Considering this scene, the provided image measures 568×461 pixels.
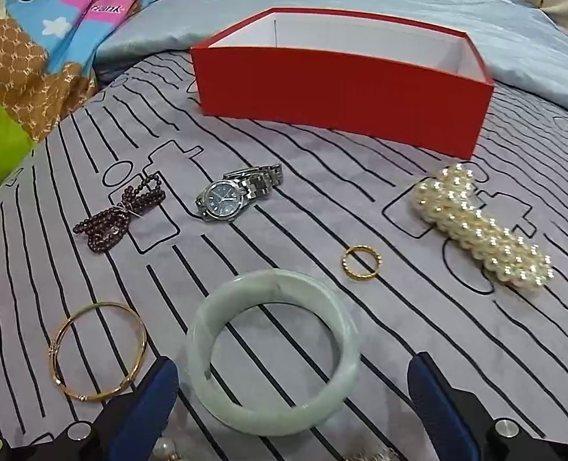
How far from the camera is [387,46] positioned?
346 millimetres

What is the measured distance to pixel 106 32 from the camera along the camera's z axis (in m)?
0.478

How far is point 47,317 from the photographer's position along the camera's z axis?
0.525 feet

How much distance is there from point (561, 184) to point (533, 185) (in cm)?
3.6

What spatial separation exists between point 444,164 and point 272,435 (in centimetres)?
21.1

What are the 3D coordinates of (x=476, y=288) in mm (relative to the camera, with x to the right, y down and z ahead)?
(103, 28, 159)

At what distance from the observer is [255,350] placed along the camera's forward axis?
146mm

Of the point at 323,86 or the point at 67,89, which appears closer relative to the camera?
the point at 323,86

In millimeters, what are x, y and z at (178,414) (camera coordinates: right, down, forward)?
(-46, 77, 126)

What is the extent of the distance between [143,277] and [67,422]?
89mm

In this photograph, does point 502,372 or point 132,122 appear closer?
point 502,372

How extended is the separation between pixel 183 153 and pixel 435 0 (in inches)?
32.34

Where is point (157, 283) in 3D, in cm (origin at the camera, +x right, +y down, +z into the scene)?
(-6.8, 2.7, 17.2)

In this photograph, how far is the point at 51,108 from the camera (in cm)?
39.6

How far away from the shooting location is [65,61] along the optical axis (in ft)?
1.372

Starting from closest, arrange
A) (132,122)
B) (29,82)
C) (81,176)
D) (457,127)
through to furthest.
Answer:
(457,127)
(81,176)
(132,122)
(29,82)

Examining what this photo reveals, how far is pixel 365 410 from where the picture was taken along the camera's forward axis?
0.124 meters

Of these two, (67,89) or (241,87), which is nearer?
(241,87)

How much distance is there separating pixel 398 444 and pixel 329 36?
408 millimetres

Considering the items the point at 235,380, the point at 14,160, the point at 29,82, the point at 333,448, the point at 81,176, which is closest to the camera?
the point at 333,448

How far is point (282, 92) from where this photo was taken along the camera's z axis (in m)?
0.248

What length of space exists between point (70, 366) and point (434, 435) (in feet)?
0.551

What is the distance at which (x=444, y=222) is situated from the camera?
0.178m
